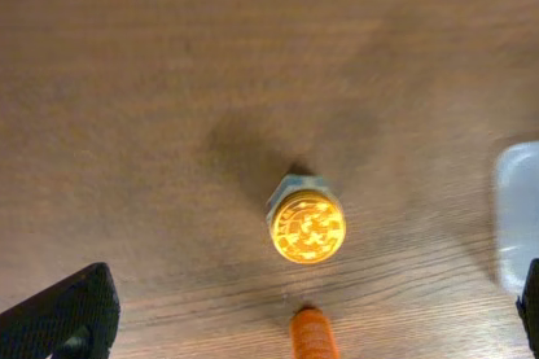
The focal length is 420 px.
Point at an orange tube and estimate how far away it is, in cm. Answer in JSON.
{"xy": [320, 342], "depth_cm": 24.8}
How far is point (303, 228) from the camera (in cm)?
22.1
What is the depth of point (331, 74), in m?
0.268
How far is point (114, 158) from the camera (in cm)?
25.7
